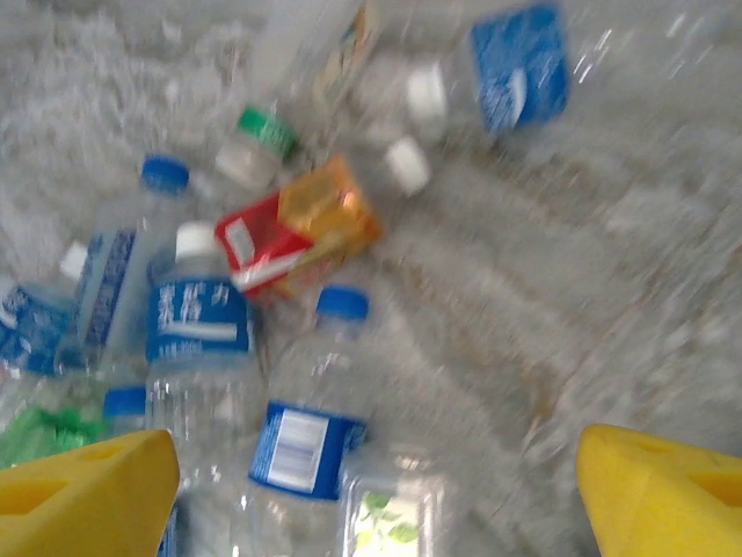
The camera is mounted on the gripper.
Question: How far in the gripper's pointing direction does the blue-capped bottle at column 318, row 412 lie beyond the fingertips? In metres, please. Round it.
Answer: 0.11

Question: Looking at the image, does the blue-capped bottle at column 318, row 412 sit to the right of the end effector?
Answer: No.

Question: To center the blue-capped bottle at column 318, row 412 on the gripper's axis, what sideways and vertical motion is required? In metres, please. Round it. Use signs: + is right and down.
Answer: (-0.03, 0.09)

